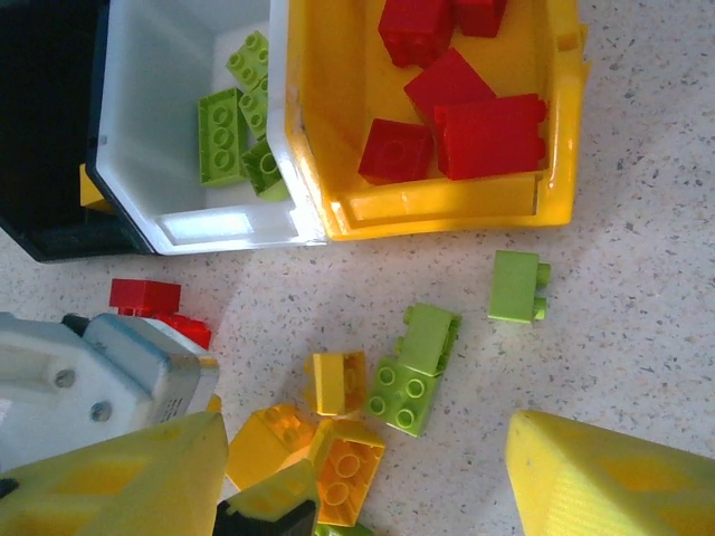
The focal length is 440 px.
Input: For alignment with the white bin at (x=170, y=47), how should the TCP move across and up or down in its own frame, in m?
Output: 0.126 m left / 0.079 m up.
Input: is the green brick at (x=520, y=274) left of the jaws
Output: No.
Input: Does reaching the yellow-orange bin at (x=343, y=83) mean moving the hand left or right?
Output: Left.
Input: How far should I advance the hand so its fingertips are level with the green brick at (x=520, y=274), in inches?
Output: 4.3 in.
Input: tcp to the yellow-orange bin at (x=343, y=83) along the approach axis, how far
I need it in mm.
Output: 189 mm.
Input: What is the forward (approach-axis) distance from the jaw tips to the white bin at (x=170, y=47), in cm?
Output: 24.9 cm.
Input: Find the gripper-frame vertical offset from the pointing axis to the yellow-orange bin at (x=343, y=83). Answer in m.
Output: 0.060 m up.
